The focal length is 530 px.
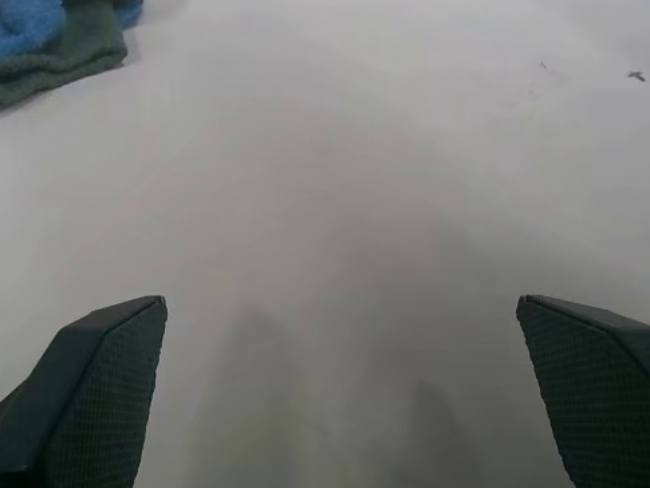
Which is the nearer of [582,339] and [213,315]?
[582,339]

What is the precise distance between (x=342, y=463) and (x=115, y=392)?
0.165ft

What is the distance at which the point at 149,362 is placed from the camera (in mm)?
90

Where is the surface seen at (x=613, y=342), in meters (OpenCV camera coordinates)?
(0.040, 0.014, 0.075)

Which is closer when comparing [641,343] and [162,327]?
[641,343]

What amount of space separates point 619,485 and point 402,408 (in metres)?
0.047

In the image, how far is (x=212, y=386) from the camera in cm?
11.2

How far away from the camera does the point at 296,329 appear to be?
0.126 metres

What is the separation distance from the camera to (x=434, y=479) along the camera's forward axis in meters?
0.101

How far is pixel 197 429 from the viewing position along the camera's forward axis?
0.342 feet

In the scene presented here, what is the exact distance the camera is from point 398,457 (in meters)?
0.104

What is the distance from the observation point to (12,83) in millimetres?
194

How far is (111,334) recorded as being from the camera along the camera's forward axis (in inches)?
2.92

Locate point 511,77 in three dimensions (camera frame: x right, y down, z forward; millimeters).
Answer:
(73, -66, 215)

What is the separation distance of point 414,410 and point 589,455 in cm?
3.9

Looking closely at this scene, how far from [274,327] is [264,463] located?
33 millimetres

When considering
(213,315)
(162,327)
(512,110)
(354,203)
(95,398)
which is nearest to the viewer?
(95,398)

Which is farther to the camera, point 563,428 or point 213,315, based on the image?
point 213,315

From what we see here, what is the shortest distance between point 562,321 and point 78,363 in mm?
75

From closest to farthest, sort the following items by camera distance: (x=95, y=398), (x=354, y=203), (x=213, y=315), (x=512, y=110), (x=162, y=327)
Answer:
1. (x=95, y=398)
2. (x=162, y=327)
3. (x=213, y=315)
4. (x=354, y=203)
5. (x=512, y=110)

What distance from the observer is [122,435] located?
75 mm

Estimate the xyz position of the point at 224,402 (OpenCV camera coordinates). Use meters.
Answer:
(-0.021, 0.034, 0.110)
